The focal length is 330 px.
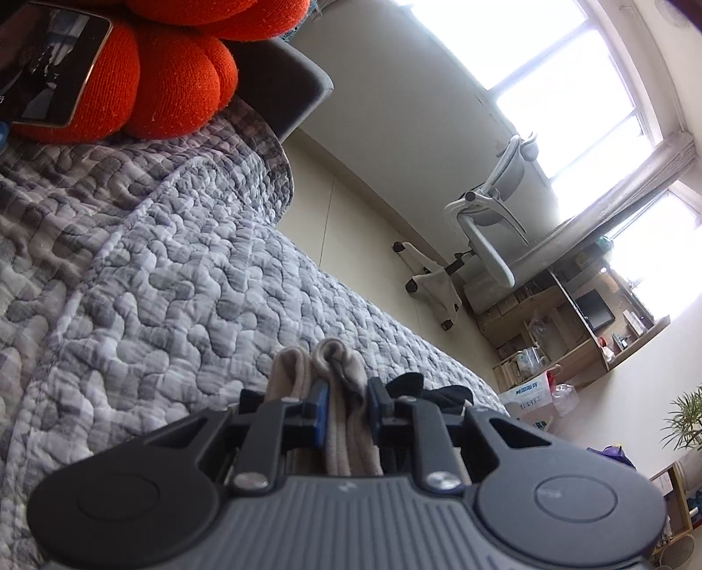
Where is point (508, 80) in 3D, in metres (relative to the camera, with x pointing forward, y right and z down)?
(1.483, 1.007, -1.423)

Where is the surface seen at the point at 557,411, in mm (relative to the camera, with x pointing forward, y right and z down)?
(1518, 1198, 583)

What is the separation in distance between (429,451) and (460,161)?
2.162 meters

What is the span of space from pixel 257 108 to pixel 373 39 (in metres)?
1.595

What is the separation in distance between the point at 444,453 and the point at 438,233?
2282mm

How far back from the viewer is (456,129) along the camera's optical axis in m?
1.728

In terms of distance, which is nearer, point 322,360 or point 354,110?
point 322,360

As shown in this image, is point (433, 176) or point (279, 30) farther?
point (433, 176)

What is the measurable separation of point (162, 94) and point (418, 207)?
2.053 m

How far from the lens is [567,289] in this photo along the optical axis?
2.164 meters

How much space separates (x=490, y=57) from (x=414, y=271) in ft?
4.872

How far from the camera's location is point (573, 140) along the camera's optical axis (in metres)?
1.690

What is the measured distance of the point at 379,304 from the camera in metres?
1.360

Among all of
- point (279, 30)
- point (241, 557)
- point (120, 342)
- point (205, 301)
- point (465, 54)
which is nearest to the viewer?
point (241, 557)

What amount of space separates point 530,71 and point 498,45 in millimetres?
272

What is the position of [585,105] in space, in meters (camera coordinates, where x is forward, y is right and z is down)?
(1.493, 1.683, -1.433)

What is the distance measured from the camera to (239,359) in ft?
0.603

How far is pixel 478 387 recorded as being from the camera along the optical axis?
1.509ft

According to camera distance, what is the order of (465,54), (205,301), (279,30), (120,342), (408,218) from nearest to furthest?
(120,342), (205,301), (279,30), (465,54), (408,218)

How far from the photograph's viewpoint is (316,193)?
61.90 inches

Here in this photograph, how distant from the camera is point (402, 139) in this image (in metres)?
1.795

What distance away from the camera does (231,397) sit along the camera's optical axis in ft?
0.545

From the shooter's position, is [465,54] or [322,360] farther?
[465,54]
